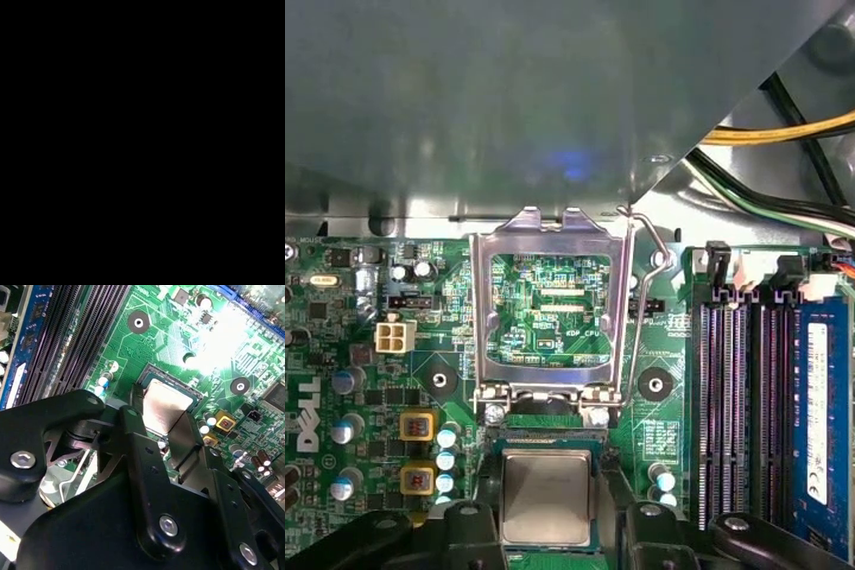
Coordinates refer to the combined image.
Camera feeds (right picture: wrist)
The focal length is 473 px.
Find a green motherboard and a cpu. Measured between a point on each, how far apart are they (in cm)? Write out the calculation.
Green motherboard: pixel (323, 356), depth ≈ 16.5 cm
Cpu: pixel (547, 497), depth ≈ 15.5 cm
Offset across the image ≈ 9.1 cm
Depth offset = 16.5 − 15.5 = 1.0 cm
Straight-line distance = √(offset across the image² + depth offset²) = √(9.1² + 1.0²) = 9.2 cm
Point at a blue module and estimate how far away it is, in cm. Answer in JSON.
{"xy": [821, 417], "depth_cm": 14.0}
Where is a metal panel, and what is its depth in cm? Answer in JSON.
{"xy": [441, 95], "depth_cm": 7.0}
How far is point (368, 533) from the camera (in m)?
0.098
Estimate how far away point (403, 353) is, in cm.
15.5
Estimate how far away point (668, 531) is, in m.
0.099
